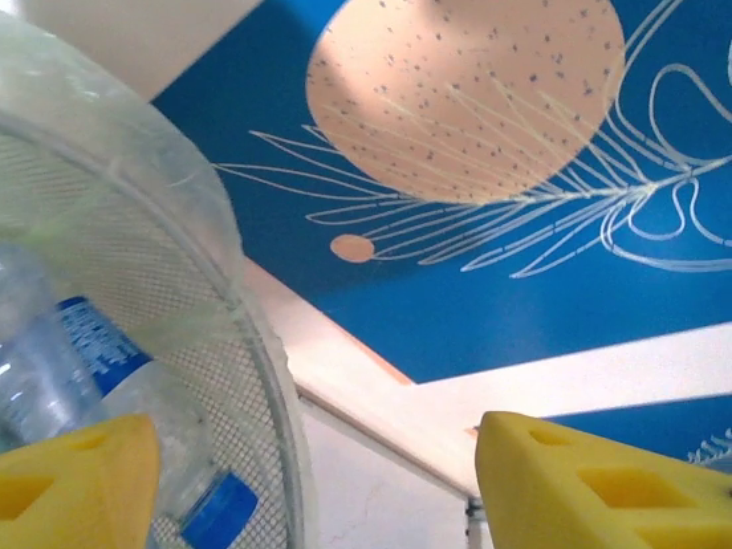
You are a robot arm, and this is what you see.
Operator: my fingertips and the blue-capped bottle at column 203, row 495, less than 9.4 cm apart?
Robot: no
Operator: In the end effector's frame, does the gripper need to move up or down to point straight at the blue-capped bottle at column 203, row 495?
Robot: In the gripper frame, pointing straight at the blue-capped bottle at column 203, row 495 requires the gripper to move down.
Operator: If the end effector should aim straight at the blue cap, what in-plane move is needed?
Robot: Move the gripper 3.5 cm to the left and 10.8 cm down.
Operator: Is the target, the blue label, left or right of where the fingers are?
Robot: Left, no doubt.
